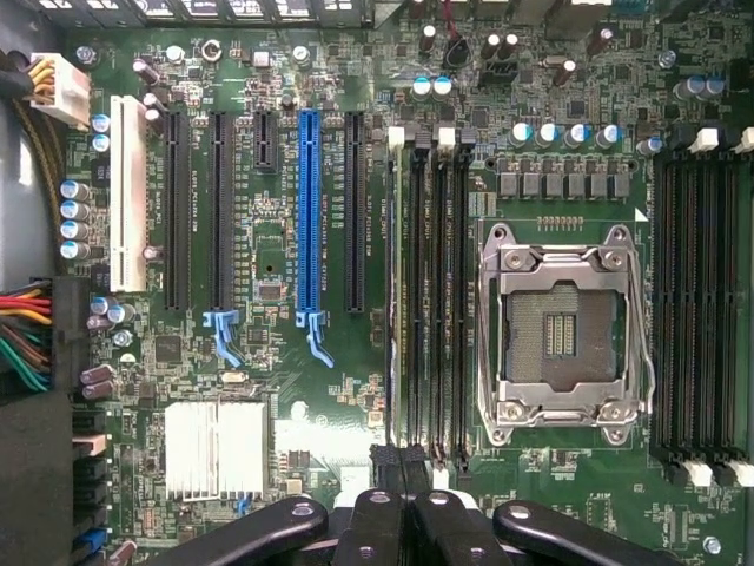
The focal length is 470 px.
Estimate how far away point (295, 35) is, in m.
0.216
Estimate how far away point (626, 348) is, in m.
0.213
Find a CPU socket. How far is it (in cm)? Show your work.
Location: (561, 335)
Edges: (565, 245), (565, 426)
Size in the image = 426 - 245 = 181 px
Actual size: about 8.3 cm
Depth = focal length * actual size / size in the image = 470 * 8.3 / 181 = 21.6 cm
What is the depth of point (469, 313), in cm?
21.7
